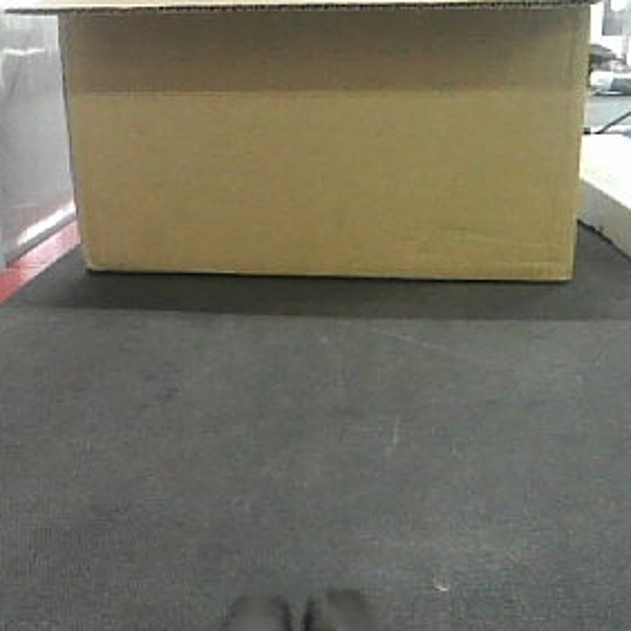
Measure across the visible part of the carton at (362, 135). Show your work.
Real size: about 44.2 cm
Endpoints: (70, 135), (580, 135)
Size in the image = 580 - 70 = 510 px
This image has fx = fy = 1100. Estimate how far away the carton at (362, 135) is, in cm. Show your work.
Distance = focal length * real size / size in the image = 1100 * 44.2 / 510 = 95.3 cm
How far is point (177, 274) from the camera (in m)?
1.034
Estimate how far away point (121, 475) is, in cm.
61.2
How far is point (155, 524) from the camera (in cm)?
55.4
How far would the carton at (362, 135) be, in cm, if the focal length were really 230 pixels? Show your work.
Distance = focal length * real size / size in the image = 230 * 44.2 / 510 = 19.9 cm
